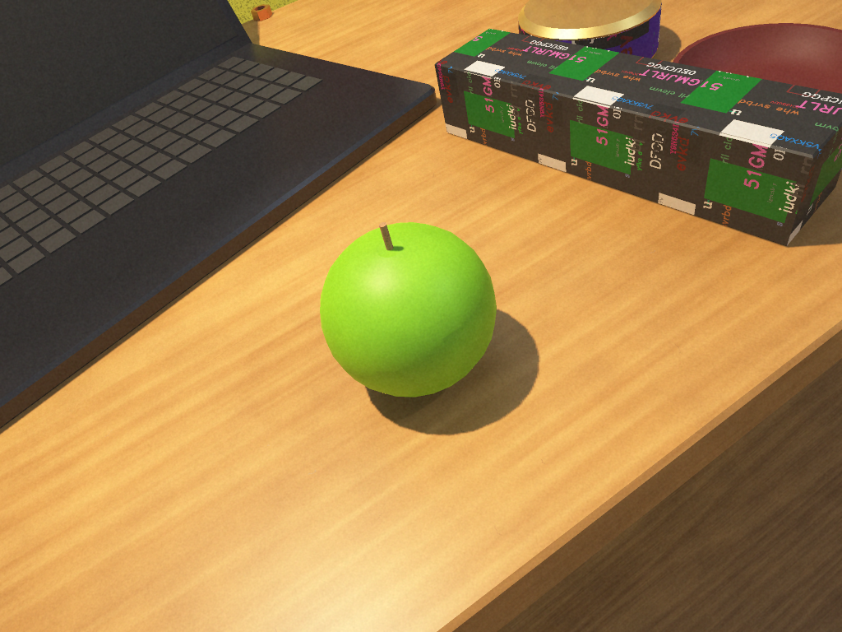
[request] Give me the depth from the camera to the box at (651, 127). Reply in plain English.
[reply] The depth is 26.2 centimeters.
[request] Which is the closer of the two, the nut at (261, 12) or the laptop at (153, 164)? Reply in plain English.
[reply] The laptop is nearer.
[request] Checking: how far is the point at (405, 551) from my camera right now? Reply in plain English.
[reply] Estimated at 19.5 centimeters.
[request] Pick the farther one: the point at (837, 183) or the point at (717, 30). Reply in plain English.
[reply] The farther one is the point at (717, 30).
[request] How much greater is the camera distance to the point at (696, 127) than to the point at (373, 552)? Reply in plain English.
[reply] It's 5.1 centimeters deeper.
